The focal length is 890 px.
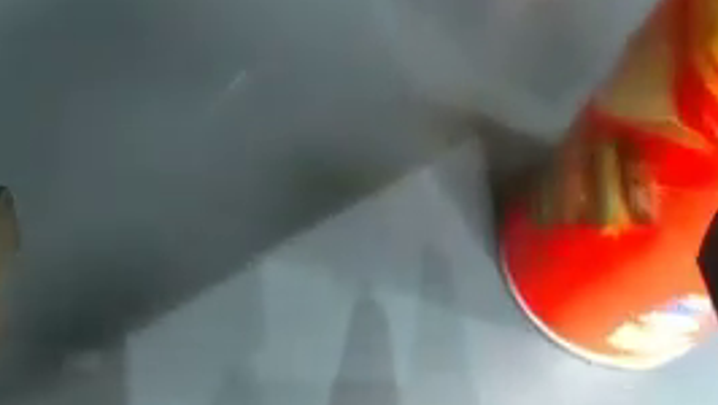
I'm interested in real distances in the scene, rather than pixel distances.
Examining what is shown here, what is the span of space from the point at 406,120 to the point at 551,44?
6.6 centimetres

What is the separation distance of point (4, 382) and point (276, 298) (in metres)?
0.078

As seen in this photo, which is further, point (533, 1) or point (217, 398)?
point (533, 1)

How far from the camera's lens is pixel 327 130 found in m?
0.283

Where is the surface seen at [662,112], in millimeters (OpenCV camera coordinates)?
(62, -18, 189)

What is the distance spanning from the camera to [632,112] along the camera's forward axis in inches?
7.86

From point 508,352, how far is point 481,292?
20 millimetres

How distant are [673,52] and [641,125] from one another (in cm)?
1.8

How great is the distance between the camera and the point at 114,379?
23.2 cm

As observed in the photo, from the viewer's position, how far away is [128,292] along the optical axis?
0.243 metres

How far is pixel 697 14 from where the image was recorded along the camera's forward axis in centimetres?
17.8

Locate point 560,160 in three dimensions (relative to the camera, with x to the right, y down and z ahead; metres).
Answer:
(0.053, -0.011, 0.242)

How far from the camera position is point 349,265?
0.262m

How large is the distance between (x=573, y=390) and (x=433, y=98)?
104mm

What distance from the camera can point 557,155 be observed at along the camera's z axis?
0.244 meters

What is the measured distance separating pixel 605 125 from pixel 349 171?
0.089m

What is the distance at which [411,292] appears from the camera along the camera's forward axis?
263 mm

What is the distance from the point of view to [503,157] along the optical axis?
0.960ft

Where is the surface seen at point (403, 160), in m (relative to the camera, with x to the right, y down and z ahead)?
(0.014, -0.013, 0.284)
